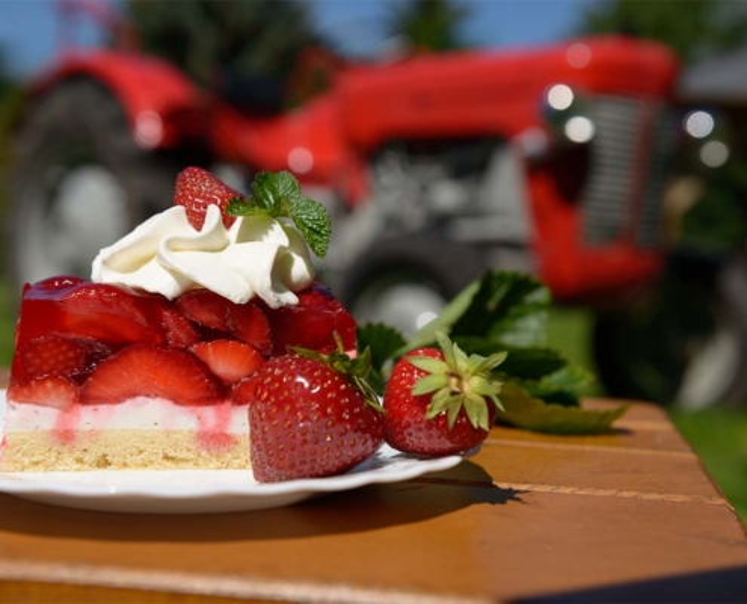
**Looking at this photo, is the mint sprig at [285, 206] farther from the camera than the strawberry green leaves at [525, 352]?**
nope

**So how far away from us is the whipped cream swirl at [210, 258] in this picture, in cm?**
44.6 cm

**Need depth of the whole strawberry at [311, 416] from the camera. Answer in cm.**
40.9 cm

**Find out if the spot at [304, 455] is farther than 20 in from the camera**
nope

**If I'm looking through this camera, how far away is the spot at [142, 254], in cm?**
45.8 cm

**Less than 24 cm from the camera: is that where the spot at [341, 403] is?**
nope

